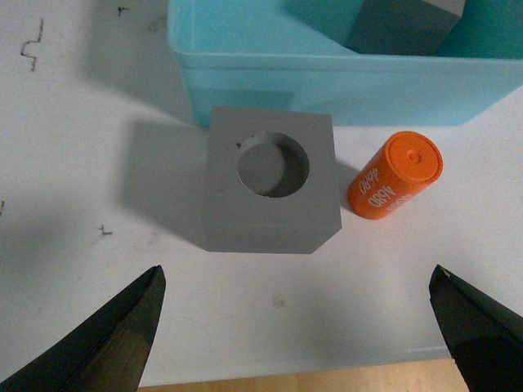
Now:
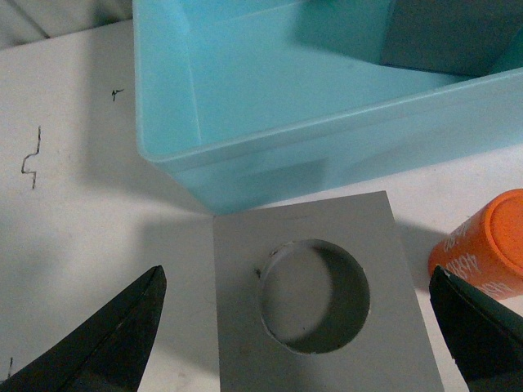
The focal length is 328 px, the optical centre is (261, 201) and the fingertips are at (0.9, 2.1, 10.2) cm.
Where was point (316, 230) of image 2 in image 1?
[282, 128]
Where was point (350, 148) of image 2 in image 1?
[312, 88]
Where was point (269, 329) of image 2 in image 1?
[240, 180]
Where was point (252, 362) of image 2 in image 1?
[226, 196]
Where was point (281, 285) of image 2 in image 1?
[251, 161]
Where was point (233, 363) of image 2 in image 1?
[213, 195]
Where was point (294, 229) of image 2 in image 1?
[267, 124]
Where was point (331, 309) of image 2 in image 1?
[280, 184]
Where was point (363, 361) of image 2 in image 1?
[297, 205]
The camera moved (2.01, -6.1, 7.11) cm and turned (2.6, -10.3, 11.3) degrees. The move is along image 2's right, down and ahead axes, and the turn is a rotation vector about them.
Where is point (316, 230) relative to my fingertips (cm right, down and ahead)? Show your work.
In image 1: (282, 128)
Lens distortion: small
With the camera's turn undone = (282, 128) rotated by (-2.6, 10.3, -11.3) degrees = (328, 133)
Shift in y = 133 − 230 = -97 px
Pixels from centre = 133 − 201 = -68 px
Depth = (focal length × move down − pixels from centre × move ahead) ÷ shift = (328 × (-6.1) − (-68) × 7.11) ÷ (-97) = (-2000.8 − (-483.48)) ÷ (-97) = -1517.32 ÷ (-97) = 15.6 cm
Right of the camera = (x − centre x) × depth ÷ focal length = (316 − 261) × 15.6 ÷ 328 = 2.6 cm
Down from the camera = (y − centre y) × depth ÷ focal length = (230 − 201) × 15.6 ÷ 328 = 1.4 cm
Offset = (right, down, depth) − fingertips = (2.6, 1.4, 15.6) − (0.9, 2.1, 10.2) = (1.7, -0.7, 5.4) cm
Is that point where the fingertips would close? no
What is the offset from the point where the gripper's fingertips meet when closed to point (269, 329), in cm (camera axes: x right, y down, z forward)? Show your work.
In image 1: (240, 180)
Lens distortion: small
With the camera's turn undone = (240, 180) rotated by (-2.6, 10.3, -11.3) degrees = (297, 194)
Shift in y = 194 − 329 = -135 px
Pixels from centre = 194 − 201 = -7 px
Depth = (focal length × move down − pixels from centre × move ahead) ÷ shift = (328 × (-6.1) − (-7) × 7.11) ÷ (-135) = (-2000.8 − (-49.77)) ÷ (-135) = -1951.03 ÷ (-135) = 14.5 cm
Right of the camera = (x − centre x) × depth ÷ focal length = (269 − 261) × 14.5 ÷ 328 = 0.4 cm
Down from the camera = (y − centre y) × depth ÷ focal length = (329 − 201) × 14.5 ÷ 328 = 5.7 cm
Offset = (right, down, depth) − fingertips = (0.4, 5.7, 14.5) − (0.9, 2.1, 10.2) = (-0.5, 3.6, 4.3) cm
Is that point where the fingertips would close? no
